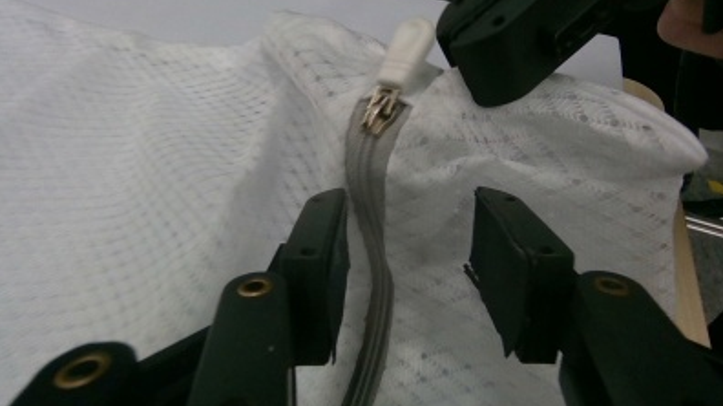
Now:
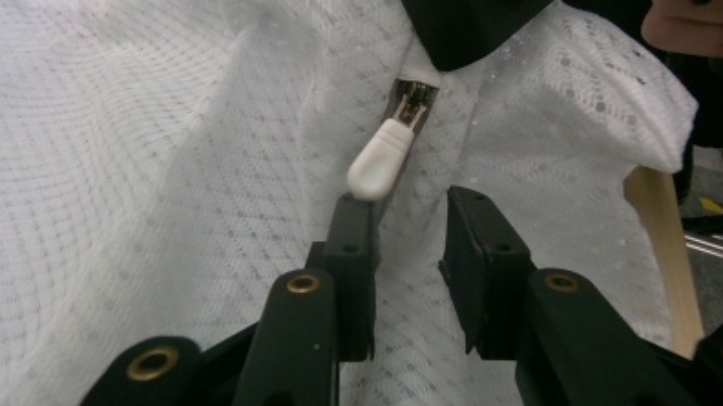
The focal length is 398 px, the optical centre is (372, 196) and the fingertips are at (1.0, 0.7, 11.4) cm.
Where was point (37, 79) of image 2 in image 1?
[71, 103]
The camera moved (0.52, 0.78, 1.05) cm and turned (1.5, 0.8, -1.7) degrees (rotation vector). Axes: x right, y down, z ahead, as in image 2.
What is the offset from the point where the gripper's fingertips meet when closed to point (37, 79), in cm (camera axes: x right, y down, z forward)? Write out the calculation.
Match in image 1: (71, 103)
Lens distortion: small
Corrected for the turn = (71, 103) rotated by (-1.5, -0.8, 1.7) degrees = (67, 104)
Shift in x = 67 − 37 = 30 px
Pixels from centre = 67 − 372 = -305 px
Depth = (focal length × move right − pixels from centre × move ahead) / shift = (398 × 0.52 − (-305) × 1.05) / 30 = (206.96 − (-320.25)) / 30 = 527.21 / 30 = 17.6 cm
Right of the camera ≈ -15.0 cm
Down from the camera ≈ -5.2 cm
Offset = (right, down, depth) − fingertips = (-15.0, -5.2, 17.6) − (1.0, 0.7, 11.4) = (-16.0, -5.9, 6.2) cm
If I closed now, would that point be between the fingertips? no
